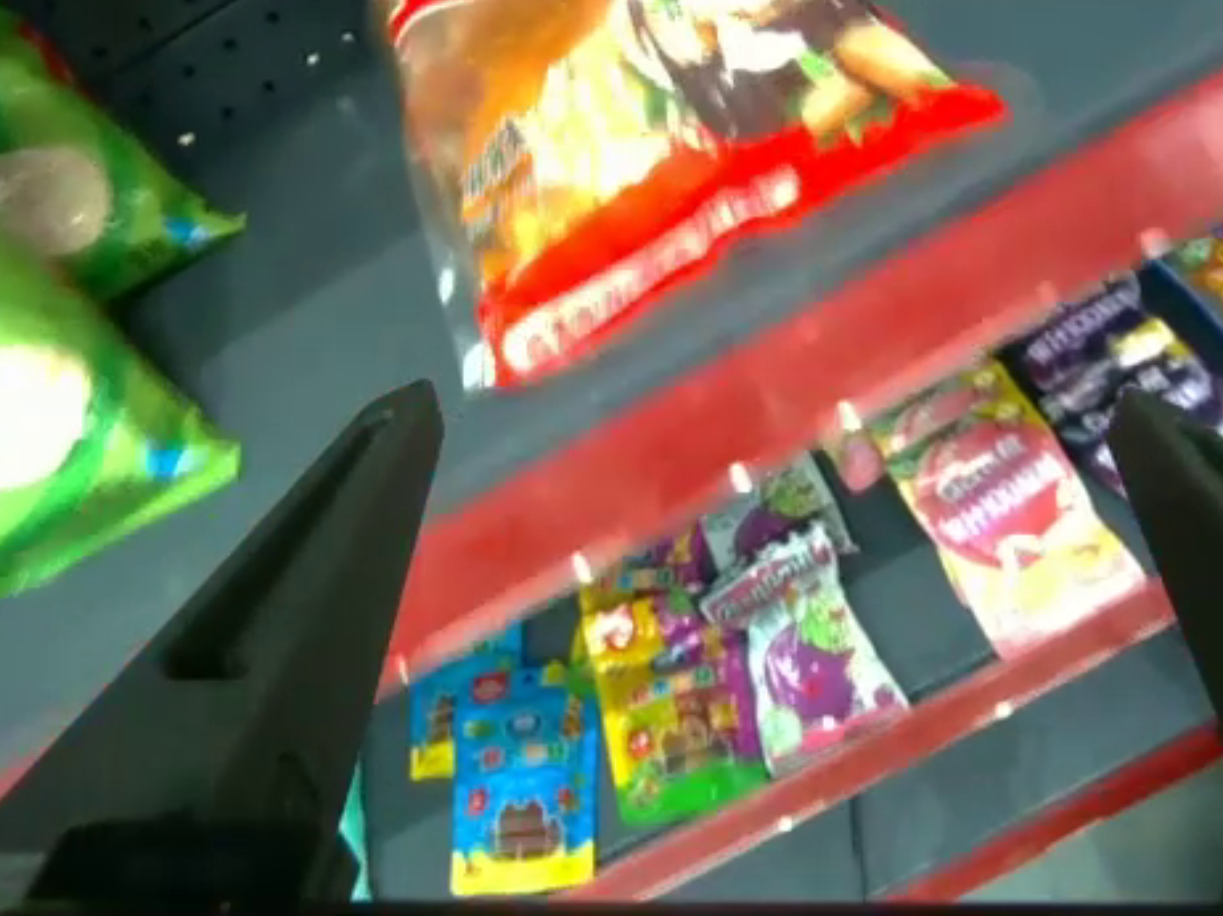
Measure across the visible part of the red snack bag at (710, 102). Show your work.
Physical span: about 15.6 cm
Edge pixels: (428, 177), (917, 48)
Span in pixels = sqrt((917 - 428)^2 + (177 - 48)^2) = 506 px
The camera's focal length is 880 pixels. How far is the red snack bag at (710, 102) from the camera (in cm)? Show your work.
Distance from the camera = focal length * physical span / span in pixels = 880 * 15.6 / 506 = 27.1 cm
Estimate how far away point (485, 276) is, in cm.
27.7
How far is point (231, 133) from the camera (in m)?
0.432
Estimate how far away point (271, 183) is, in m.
0.407
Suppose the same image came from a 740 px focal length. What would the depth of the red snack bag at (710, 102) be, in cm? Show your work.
Distance from the camera = focal length * physical span / span in pixels = 740 * 15.6 / 506 = 22.8 cm
